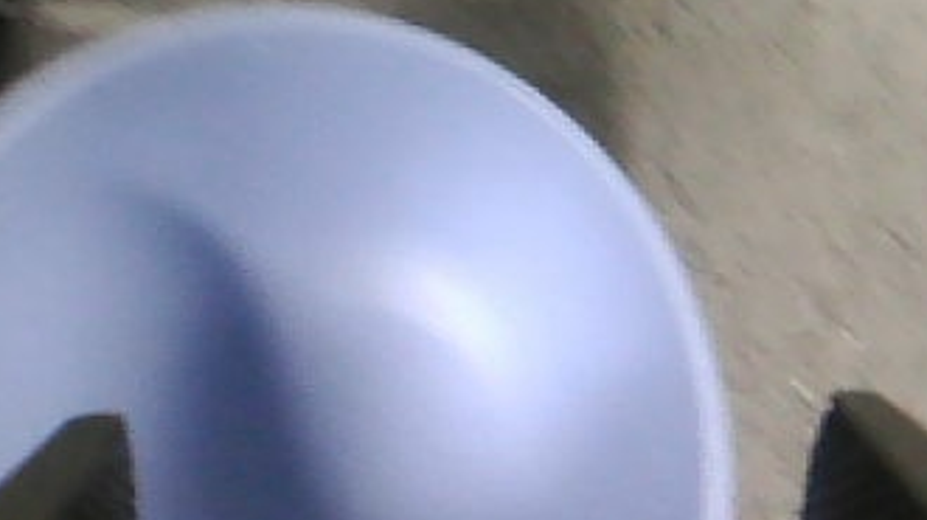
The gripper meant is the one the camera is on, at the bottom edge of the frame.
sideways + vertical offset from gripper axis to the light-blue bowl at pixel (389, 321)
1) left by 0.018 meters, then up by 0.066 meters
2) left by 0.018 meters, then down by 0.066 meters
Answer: 2
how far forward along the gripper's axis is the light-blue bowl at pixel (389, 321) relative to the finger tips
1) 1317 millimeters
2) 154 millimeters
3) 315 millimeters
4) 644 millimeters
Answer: 2
